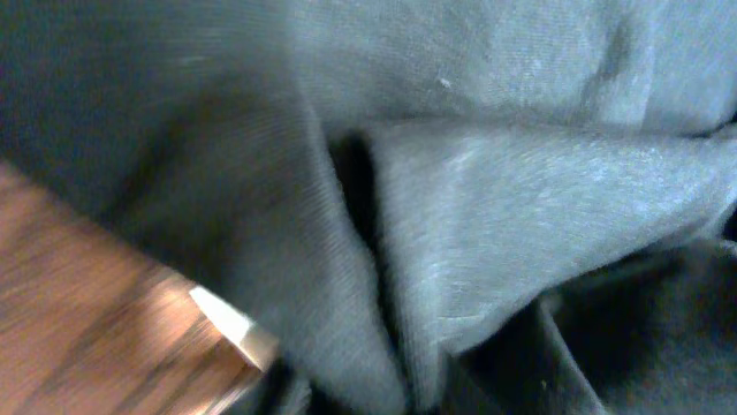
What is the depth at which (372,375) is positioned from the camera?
69 mm

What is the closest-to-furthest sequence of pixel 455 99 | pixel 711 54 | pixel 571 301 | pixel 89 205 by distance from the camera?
pixel 89 205
pixel 455 99
pixel 571 301
pixel 711 54

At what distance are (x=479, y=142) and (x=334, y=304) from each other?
5.0 centimetres

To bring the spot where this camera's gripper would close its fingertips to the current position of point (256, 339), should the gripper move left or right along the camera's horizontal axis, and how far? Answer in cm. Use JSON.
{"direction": "left", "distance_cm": 2.5}

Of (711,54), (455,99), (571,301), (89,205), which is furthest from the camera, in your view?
(711,54)

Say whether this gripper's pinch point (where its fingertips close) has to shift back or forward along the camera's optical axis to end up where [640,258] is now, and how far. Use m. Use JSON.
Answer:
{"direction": "forward", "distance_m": 0.033}

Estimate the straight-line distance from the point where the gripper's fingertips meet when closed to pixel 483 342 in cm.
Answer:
3.7

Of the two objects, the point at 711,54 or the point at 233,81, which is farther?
the point at 711,54

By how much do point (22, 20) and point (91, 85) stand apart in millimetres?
13

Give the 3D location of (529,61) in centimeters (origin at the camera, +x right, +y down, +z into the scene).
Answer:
(4.8, -4.4, 11.2)

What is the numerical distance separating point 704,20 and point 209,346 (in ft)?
0.707

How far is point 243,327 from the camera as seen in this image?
0.085 m

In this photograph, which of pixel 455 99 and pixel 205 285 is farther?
pixel 455 99

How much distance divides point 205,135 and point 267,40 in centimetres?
2.3

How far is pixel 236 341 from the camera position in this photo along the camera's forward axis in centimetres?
8.7

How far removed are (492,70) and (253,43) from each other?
6.7 centimetres

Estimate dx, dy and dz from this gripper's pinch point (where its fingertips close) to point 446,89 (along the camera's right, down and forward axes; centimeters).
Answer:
(2.1, -6.6, 0.5)

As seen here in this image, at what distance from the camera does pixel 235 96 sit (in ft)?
0.236

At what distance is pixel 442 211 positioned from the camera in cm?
8.3

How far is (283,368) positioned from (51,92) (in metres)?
0.061

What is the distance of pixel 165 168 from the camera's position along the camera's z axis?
0.069 m

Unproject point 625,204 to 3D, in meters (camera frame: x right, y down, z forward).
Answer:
(0.073, -0.001, 0.106)

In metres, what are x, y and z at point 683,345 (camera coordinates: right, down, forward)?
(0.088, 0.039, 0.104)

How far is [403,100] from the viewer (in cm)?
9.5

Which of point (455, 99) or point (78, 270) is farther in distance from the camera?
point (455, 99)

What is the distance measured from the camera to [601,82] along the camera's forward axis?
130mm

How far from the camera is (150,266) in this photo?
76 millimetres
